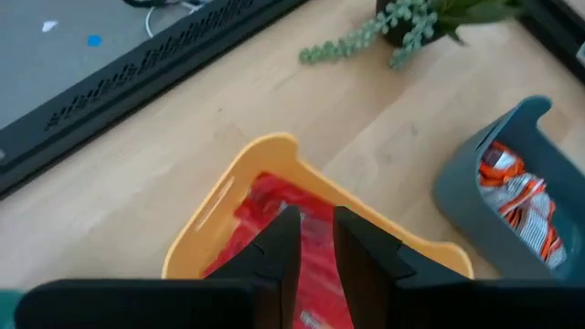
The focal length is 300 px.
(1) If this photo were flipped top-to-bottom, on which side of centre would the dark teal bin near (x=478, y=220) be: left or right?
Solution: right
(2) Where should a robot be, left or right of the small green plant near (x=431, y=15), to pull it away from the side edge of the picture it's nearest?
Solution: left
